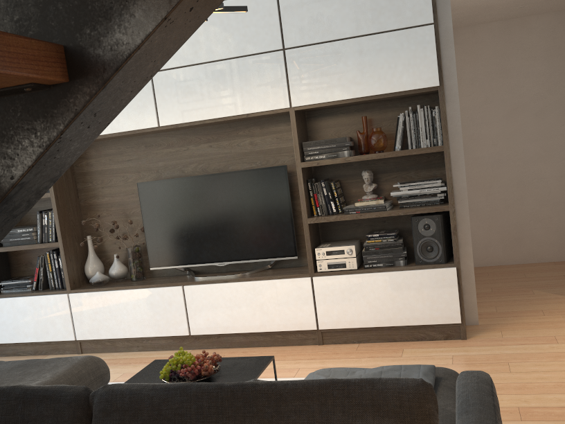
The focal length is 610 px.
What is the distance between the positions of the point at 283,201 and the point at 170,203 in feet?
2.97

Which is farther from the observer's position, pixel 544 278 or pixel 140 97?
pixel 544 278

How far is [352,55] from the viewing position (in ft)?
13.3

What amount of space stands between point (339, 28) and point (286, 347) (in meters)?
2.25

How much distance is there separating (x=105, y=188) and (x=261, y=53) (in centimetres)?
178

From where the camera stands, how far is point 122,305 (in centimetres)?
477

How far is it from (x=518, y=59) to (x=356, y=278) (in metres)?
3.13

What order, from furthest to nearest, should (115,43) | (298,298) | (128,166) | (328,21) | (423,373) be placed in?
(128,166) → (298,298) → (328,21) → (423,373) → (115,43)

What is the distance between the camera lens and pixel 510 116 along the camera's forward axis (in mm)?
6023

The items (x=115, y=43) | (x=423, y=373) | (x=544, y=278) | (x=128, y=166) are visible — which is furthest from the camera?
(x=544, y=278)

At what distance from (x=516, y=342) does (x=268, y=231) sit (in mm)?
1880

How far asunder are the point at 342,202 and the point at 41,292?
101 inches

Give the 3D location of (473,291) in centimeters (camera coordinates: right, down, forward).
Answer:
(137, 57, 437)

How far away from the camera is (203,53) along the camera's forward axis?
4340 mm

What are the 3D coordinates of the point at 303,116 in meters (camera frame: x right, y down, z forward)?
(0.15, -0.69, 4.47)

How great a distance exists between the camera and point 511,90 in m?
5.99

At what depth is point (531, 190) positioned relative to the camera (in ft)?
19.9

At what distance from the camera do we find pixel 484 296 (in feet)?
16.8

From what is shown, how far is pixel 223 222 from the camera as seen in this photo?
15.3 ft

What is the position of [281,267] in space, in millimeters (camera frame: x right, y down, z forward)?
(-8, 425, 4727)

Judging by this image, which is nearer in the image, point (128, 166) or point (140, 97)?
point (140, 97)

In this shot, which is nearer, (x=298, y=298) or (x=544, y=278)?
(x=298, y=298)

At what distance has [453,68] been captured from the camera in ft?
13.9
